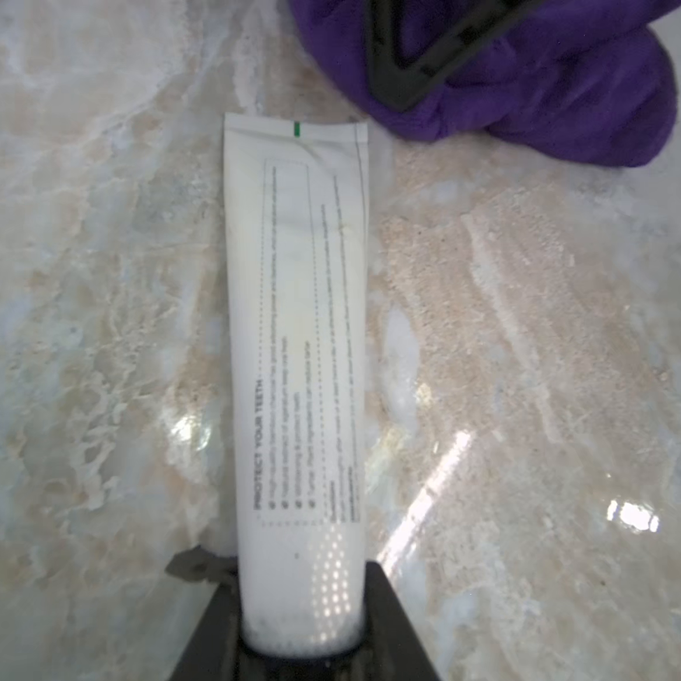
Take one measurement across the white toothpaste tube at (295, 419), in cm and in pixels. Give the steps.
Physical size ≈ 13.9 cm
Edges: (295, 123), (295, 656)
Apparent size = 656 - 123 = 533 px
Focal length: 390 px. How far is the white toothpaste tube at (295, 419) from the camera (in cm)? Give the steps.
Depth = focal length * physical size / apparent size = 390 * 13.9 / 533 = 10.2 cm
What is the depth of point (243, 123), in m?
0.13
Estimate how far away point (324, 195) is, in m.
0.13
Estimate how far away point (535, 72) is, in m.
0.13
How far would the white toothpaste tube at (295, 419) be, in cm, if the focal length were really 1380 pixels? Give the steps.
Depth = focal length * physical size / apparent size = 1380 * 13.9 / 533 = 36.0 cm
